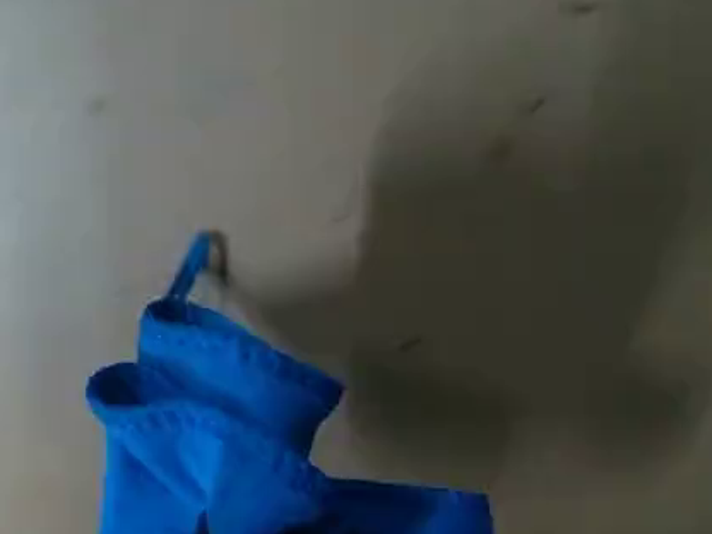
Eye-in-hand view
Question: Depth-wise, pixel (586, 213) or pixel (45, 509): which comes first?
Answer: pixel (586, 213)

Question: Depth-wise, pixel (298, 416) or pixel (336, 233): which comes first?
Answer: pixel (298, 416)

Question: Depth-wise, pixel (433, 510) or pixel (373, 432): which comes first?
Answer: pixel (433, 510)

